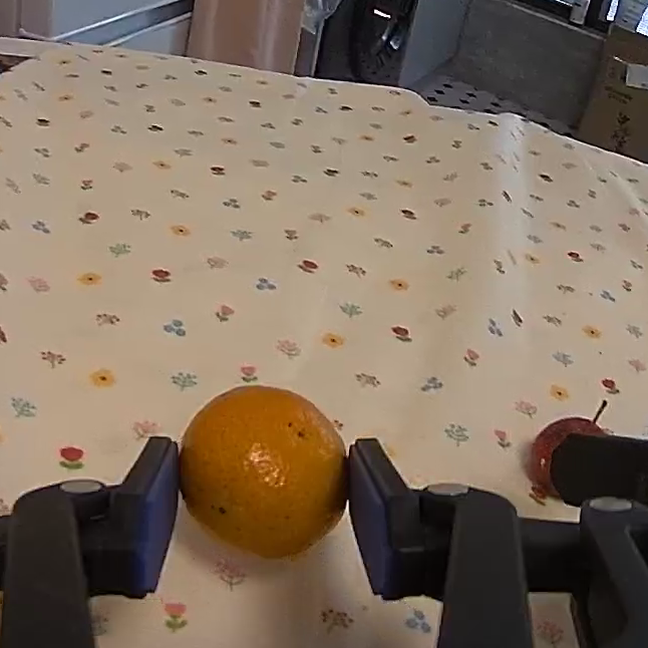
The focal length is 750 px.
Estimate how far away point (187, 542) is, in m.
0.18
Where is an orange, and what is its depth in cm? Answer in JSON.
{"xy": [263, 472], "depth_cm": 14.3}
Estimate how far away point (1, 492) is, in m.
0.17
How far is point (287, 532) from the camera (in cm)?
14.3
